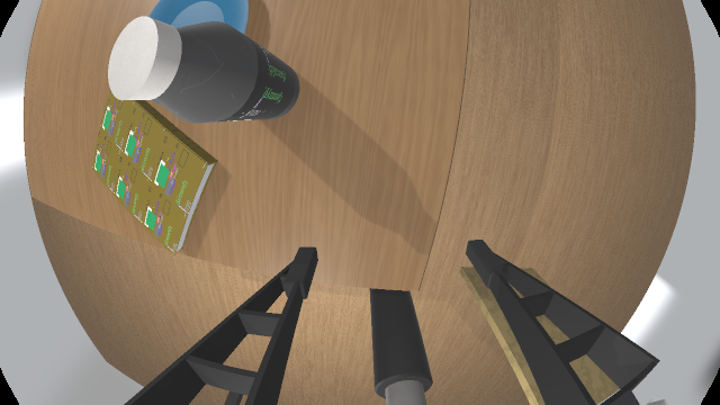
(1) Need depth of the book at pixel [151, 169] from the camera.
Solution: 7.5 in.
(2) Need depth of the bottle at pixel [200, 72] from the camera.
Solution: 2.8 in.
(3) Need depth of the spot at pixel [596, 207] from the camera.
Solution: 46.1 in.
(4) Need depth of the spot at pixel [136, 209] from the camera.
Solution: 8.0 in.
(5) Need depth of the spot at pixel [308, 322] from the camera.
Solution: 56.0 in.
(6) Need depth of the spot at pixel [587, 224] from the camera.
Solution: 47.7 in.
